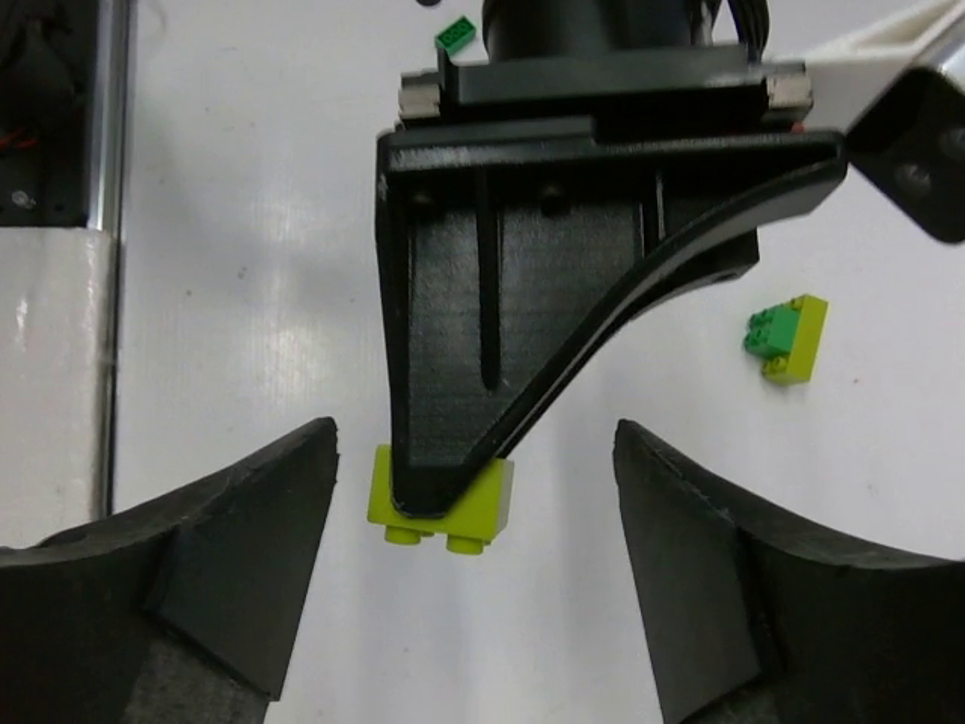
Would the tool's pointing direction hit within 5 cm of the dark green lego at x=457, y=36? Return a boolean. false
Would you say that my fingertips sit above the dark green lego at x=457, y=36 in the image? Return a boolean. false
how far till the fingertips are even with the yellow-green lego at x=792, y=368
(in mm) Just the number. 187
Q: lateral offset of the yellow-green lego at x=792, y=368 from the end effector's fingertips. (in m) 0.219 to the right
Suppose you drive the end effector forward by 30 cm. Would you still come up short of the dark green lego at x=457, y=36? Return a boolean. true
